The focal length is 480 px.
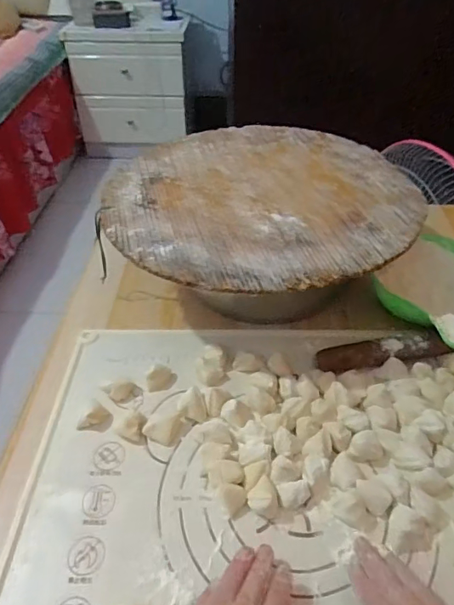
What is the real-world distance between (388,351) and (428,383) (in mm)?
51

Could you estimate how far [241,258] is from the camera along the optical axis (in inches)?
18.24

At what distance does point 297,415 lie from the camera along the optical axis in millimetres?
466

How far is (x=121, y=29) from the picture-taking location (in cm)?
178.4

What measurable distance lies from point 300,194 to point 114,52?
159.8 cm

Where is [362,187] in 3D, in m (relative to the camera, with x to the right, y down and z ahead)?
(0.160, -0.136, 0.564)

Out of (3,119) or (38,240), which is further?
(38,240)

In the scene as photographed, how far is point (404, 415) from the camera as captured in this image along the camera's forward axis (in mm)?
465

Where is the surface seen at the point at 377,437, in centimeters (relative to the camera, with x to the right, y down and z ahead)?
(14.0, 12.6, 44.5)

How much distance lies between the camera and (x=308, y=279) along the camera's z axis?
43.5 cm

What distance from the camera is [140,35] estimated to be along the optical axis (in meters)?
1.79

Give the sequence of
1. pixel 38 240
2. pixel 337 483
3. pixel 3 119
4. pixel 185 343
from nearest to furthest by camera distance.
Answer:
pixel 337 483 < pixel 185 343 < pixel 3 119 < pixel 38 240

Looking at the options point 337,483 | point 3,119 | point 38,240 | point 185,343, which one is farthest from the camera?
point 38,240

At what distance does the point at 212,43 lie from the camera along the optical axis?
2.00 metres

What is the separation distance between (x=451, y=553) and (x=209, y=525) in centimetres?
19.4

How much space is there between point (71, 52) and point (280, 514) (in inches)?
74.06

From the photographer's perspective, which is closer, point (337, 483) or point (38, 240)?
point (337, 483)

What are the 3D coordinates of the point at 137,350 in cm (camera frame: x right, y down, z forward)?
(-10.4, 5.6, 55.2)

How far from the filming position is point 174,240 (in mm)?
488

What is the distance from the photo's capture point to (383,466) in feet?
1.45

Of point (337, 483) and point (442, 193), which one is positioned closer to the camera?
point (337, 483)

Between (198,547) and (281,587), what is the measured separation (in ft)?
0.25

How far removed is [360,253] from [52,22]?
6.124 ft
